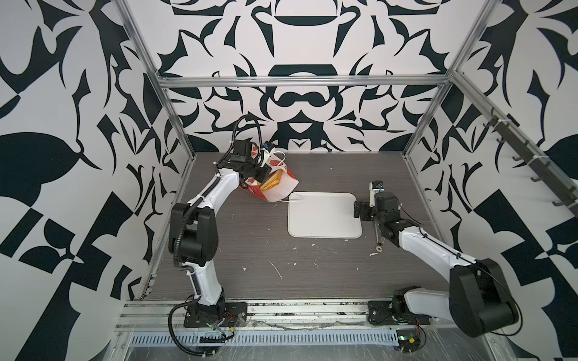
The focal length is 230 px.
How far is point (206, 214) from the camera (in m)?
0.493
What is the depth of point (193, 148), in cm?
125.5
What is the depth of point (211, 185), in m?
0.586
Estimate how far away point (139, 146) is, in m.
0.862
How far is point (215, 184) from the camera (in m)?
0.582
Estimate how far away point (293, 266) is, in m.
0.858
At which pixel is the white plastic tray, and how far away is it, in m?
(330, 216), 0.981 m
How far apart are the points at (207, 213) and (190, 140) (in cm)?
85.0
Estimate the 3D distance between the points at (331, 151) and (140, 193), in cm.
92.1
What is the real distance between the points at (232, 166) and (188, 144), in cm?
65.4
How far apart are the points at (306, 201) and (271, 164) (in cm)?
23.3
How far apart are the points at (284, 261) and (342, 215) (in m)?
0.315
